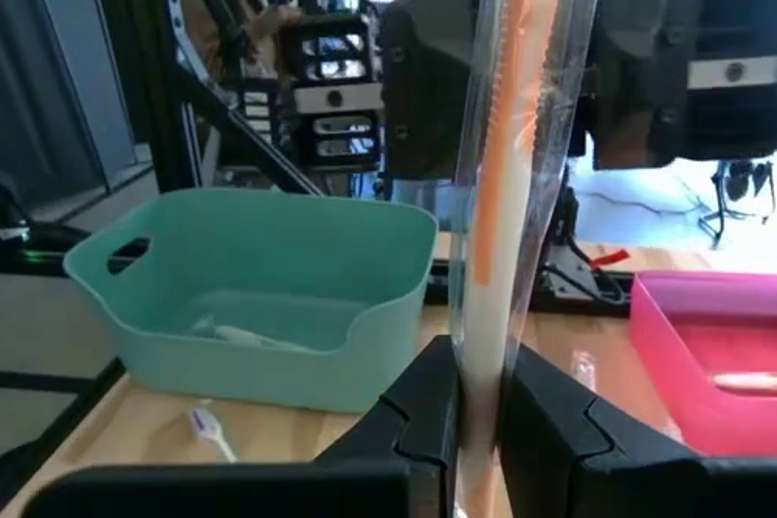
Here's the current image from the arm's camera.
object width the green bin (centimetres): 26.1
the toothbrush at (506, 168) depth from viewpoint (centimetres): 8.0
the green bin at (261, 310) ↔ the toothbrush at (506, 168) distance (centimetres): 48.6
